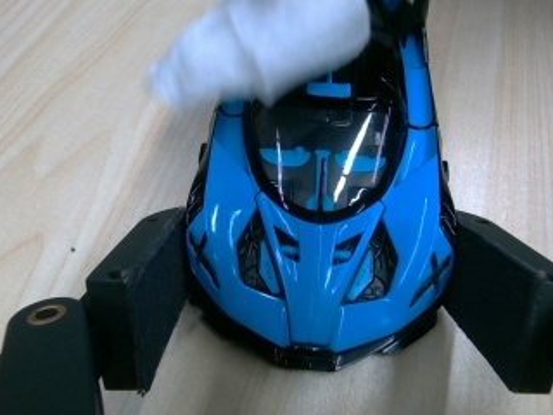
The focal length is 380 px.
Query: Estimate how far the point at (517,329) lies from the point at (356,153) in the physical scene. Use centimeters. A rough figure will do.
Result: 4 cm.
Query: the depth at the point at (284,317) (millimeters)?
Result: 72 mm.
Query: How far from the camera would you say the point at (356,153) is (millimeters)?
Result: 83 mm.
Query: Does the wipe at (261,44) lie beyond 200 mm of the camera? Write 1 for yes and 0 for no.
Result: 0
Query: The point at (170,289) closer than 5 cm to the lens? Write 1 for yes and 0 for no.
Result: 0
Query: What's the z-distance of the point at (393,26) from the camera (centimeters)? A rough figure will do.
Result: 9 cm.
